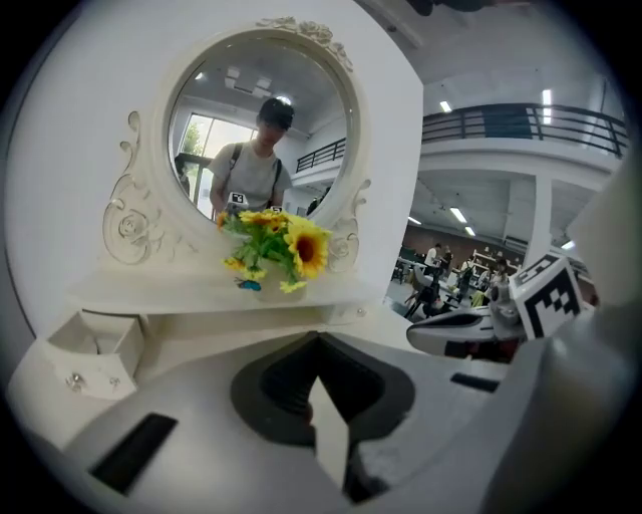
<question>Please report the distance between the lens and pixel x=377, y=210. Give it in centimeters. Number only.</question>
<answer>49.7</answer>
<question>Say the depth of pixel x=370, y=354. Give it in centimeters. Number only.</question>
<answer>6.9</answer>
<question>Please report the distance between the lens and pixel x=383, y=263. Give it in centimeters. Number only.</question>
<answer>62.7</answer>
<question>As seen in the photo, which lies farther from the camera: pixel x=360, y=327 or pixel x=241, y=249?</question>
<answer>pixel x=360, y=327</answer>
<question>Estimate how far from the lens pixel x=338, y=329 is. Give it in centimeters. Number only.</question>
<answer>36.4</answer>
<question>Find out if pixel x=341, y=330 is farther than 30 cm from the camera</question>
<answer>Yes</answer>
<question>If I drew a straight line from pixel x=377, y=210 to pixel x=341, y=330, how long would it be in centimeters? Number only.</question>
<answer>40.4</answer>
